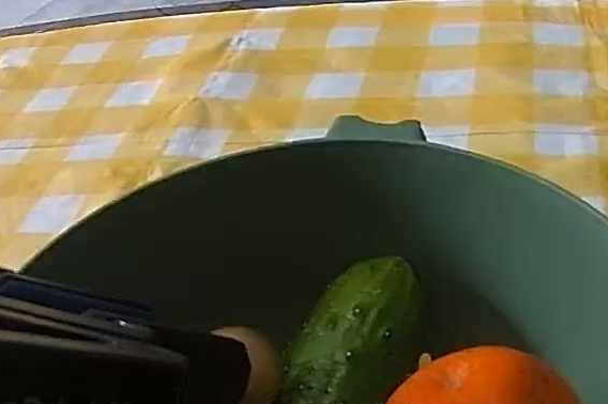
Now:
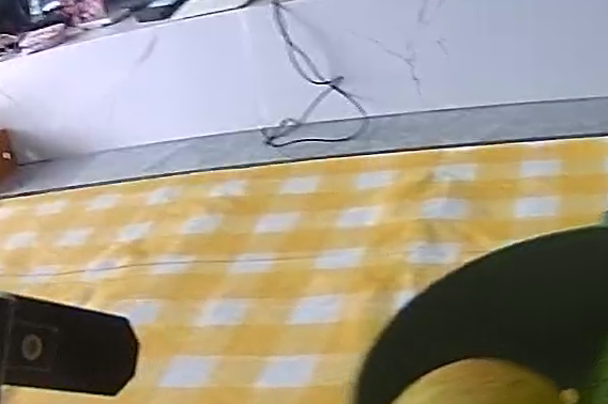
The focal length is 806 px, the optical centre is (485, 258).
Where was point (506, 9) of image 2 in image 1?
out of view
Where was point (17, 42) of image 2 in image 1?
out of view
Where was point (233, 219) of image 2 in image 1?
[9, 96]
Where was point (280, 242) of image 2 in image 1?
[45, 125]
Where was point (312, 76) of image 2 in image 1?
out of view
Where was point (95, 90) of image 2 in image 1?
out of view
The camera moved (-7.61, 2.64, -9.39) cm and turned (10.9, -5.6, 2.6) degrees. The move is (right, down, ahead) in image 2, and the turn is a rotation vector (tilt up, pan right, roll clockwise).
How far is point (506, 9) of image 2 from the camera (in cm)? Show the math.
Match in image 1: out of view, so can't triangulate
Depth by eye ≈ 168.7 cm
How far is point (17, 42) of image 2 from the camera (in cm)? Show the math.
Match in image 1: out of view, so can't triangulate
Depth by eye ≈ 188.5 cm
